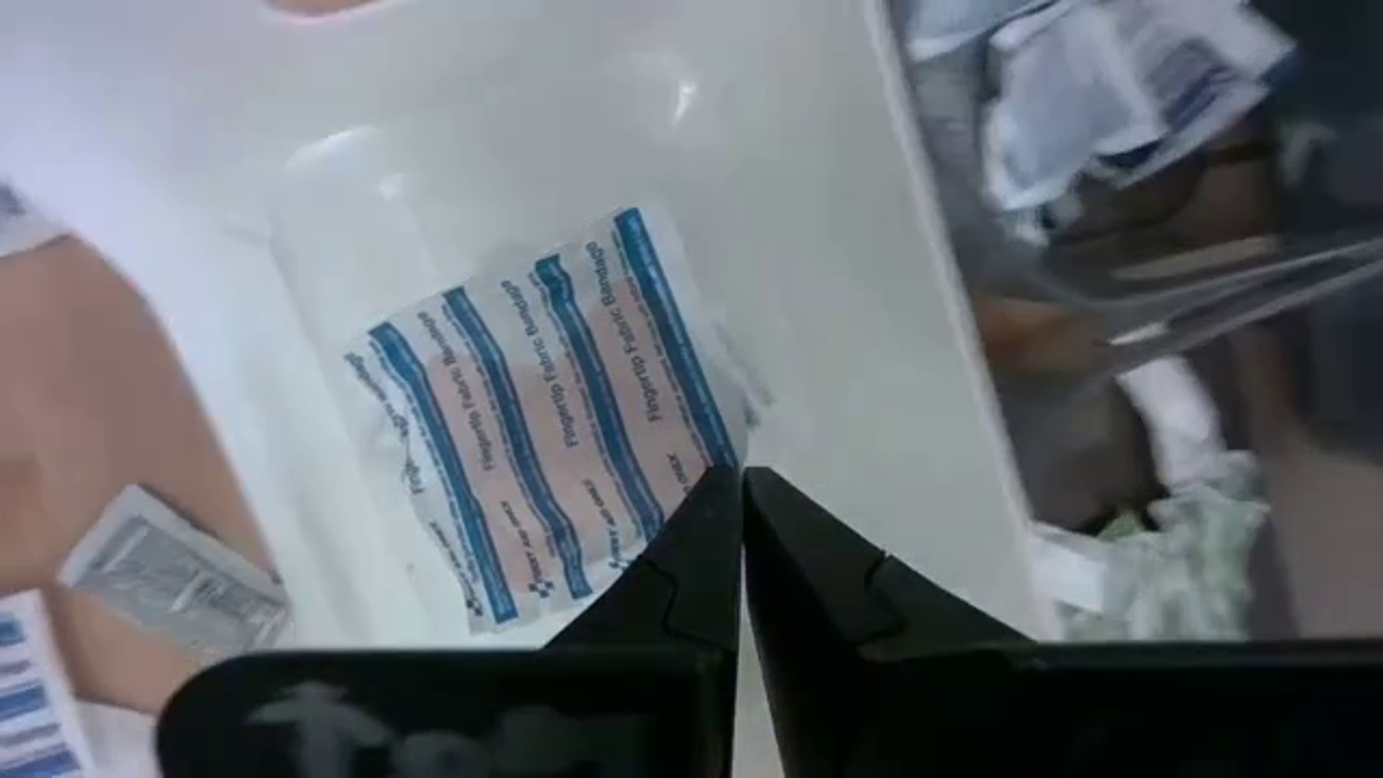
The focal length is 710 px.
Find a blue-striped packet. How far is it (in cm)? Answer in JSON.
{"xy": [39, 742], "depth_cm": 16.8}
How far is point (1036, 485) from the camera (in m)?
0.216
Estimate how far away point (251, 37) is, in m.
0.128
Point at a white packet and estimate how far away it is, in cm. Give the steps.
Location: (160, 571)
Edge pixels: (150, 629), (212, 538)
Size in pixels = √((212 - 150)² + (629 - 538)²) = 110 px
Physical size ≈ 2.6 cm
Depth = focal length × physical size / size in pixels = 710 × 2.6 / 110 = 16.8 cm
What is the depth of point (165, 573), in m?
0.175
